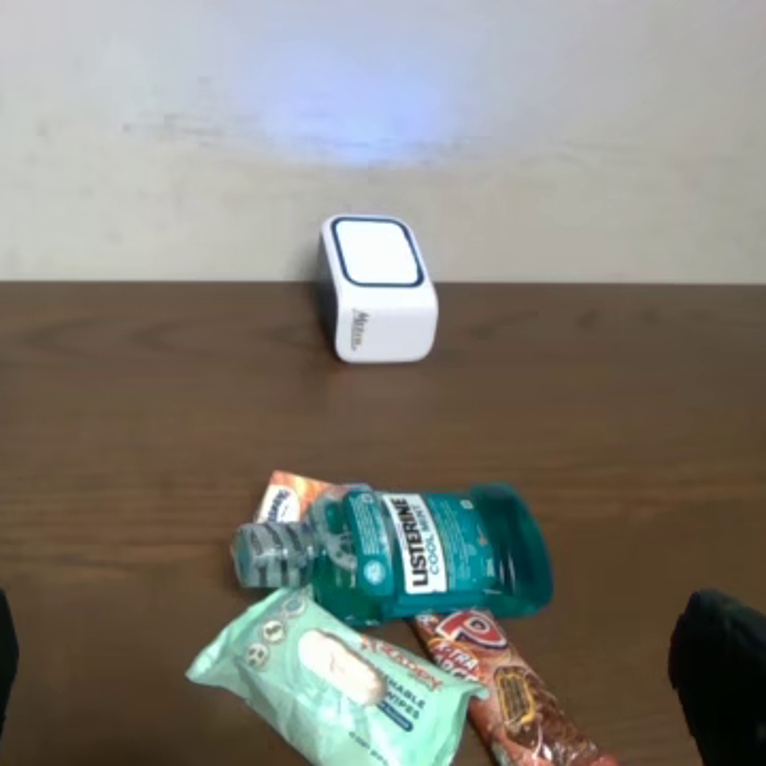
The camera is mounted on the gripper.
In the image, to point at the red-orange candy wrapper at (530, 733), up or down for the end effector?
Down
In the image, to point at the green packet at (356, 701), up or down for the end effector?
Down
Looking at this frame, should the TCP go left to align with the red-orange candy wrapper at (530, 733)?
Nope
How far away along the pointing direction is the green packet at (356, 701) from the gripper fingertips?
14.4cm
